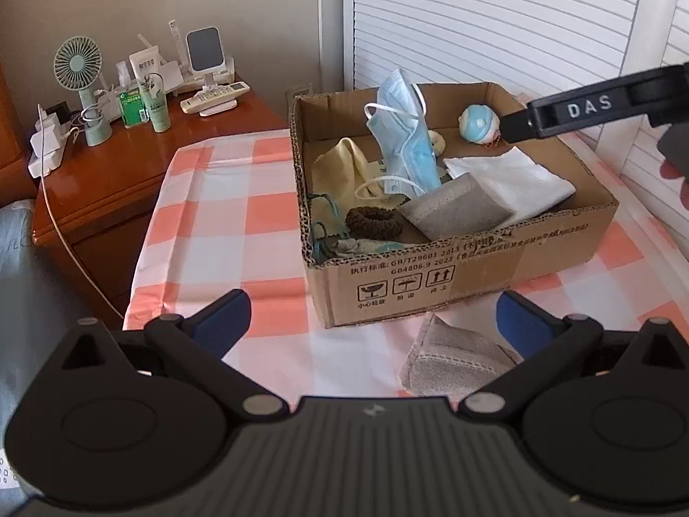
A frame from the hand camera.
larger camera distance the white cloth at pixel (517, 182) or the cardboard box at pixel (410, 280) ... white cloth
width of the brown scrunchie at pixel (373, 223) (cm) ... 4.7
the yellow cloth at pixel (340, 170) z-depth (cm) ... 35.4
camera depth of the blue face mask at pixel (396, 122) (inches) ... 13.8
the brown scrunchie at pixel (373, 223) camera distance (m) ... 0.301
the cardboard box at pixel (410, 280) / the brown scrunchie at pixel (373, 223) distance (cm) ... 6.6
